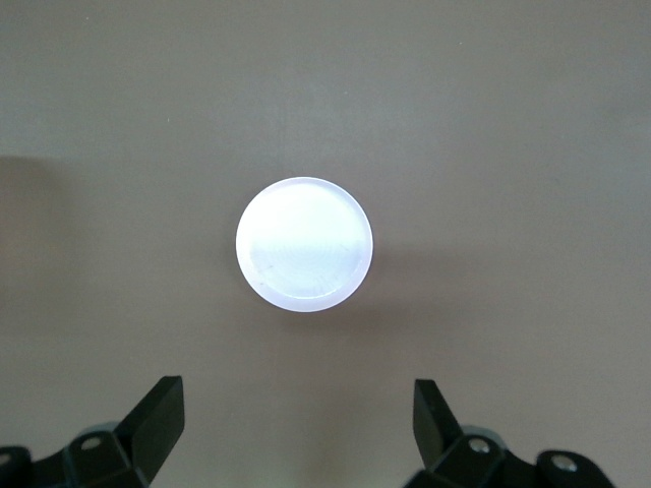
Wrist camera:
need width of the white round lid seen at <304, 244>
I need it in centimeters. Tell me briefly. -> In reality, the white round lid seen at <304, 244> is 18.2 centimeters wide.
